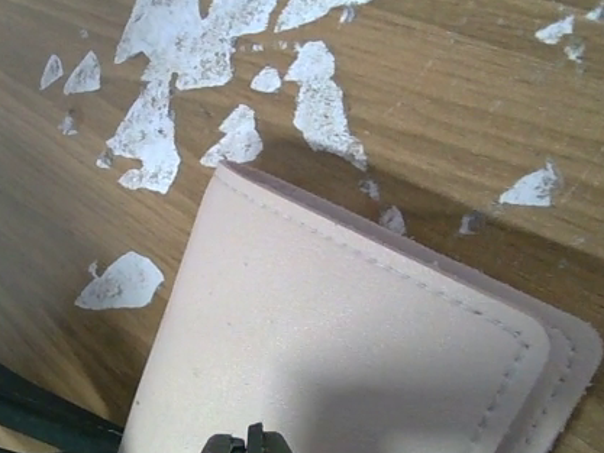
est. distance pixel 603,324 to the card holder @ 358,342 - 3.9 cm
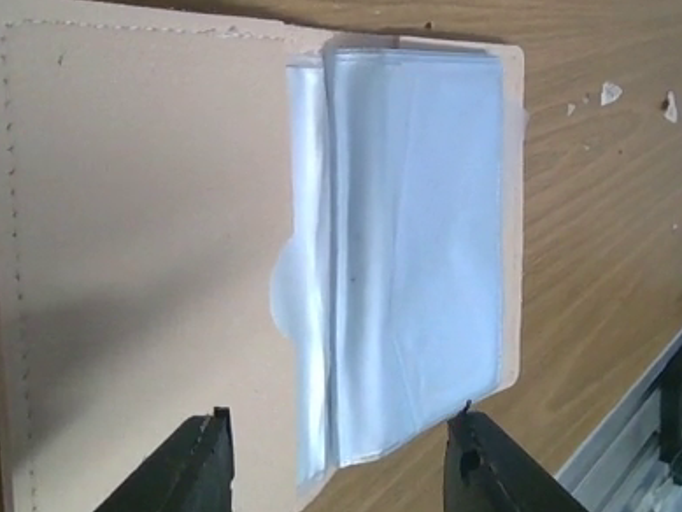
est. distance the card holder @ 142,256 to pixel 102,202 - 1.2 cm
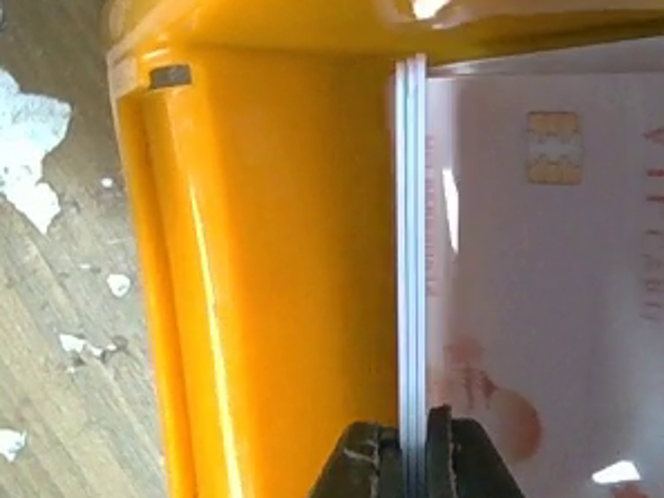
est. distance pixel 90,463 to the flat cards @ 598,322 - 10.6 cm
